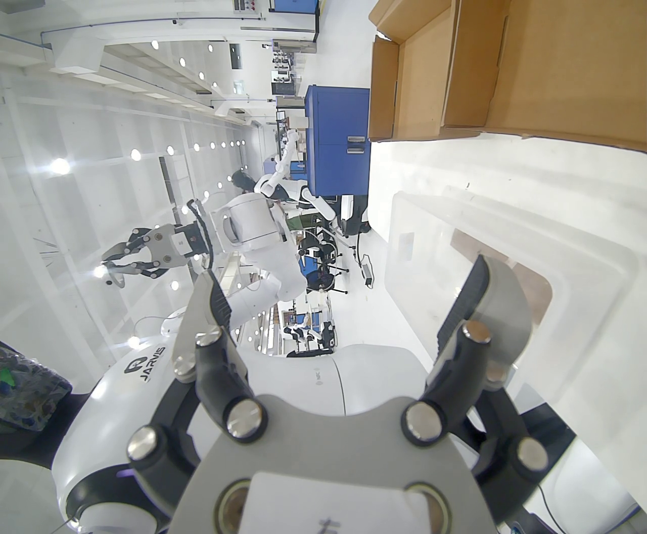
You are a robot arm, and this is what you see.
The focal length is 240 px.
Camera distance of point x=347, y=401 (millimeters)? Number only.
427

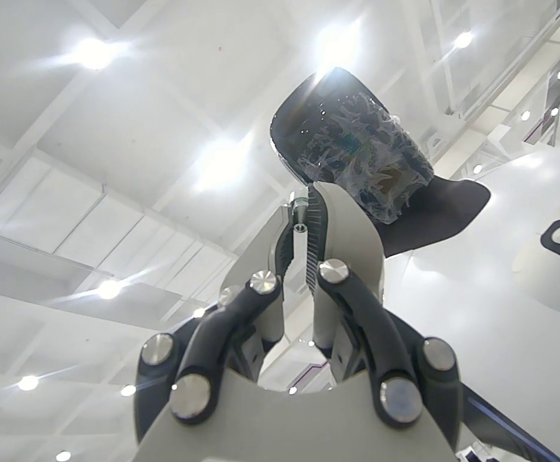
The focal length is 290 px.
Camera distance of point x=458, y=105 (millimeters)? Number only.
4556

